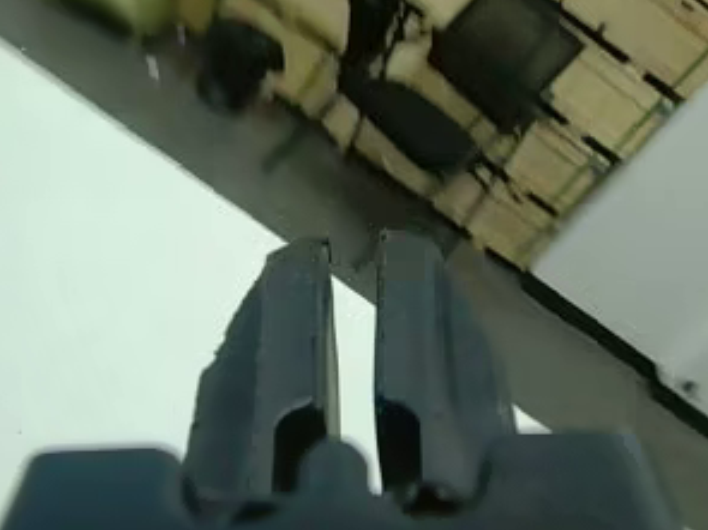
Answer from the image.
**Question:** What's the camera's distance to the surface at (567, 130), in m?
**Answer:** 2.639 meters, roughly.

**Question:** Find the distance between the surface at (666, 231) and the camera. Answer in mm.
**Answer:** Approximately 2525 millimeters.

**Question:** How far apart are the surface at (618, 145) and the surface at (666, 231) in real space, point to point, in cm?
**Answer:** I'd say 36.1 centimeters.

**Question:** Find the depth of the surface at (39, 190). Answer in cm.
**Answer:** The camera is 46.3 centimeters from the surface at (39, 190).

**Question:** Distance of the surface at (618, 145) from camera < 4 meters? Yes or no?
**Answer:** yes

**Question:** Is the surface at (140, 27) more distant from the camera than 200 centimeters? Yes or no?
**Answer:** yes

